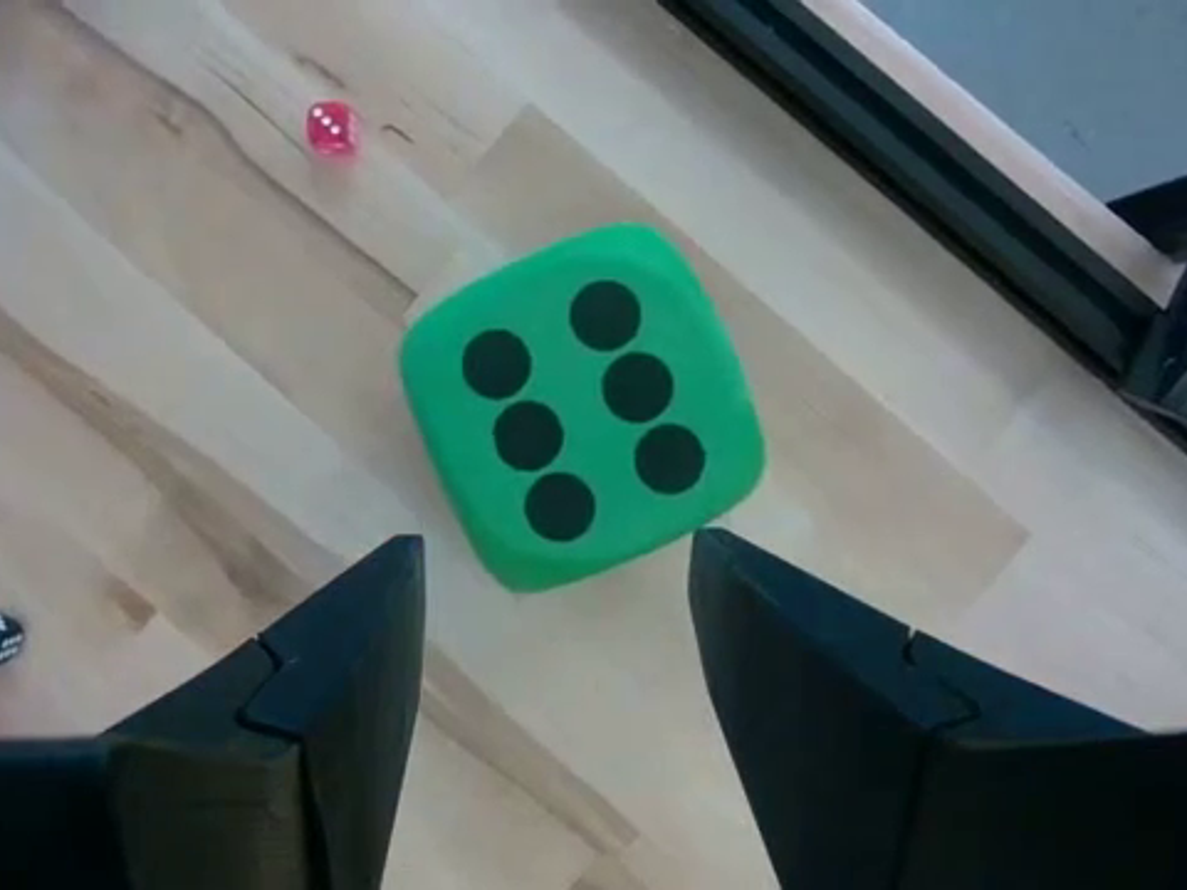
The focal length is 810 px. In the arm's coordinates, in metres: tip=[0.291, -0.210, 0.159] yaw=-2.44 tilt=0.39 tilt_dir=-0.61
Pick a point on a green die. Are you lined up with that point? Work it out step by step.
Green die: at (577, 409)
Spot straight below the gripper: (578, 526)
Error right in the picture ≈ 0.000 m
Error up in the picture ≈ 0.028 m
Picture right, in the arm's axes = (cos(yaw), sin(yaw)) = (cos(-2.44), sin(-2.44)) = (-0.764, -0.645)
Picture up, in the arm's axes = (-sin(yaw), cos(yaw)) = (0.645, -0.764)
Move = error right × picture right + error up × picture up = 0.000 × (-0.764, -0.645) + 0.028 × (0.645, -0.764) = (0.018, -0.021) m
Target = tip + move = (0.291, -0.210) + (0.018, -0.021) = (0.309, -0.231) m
Length of the move = √(0.018² + (-0.021)²) = 0.028 m
Lined up (within 0.02 m)? 0.028 ≥ 0.02, so no
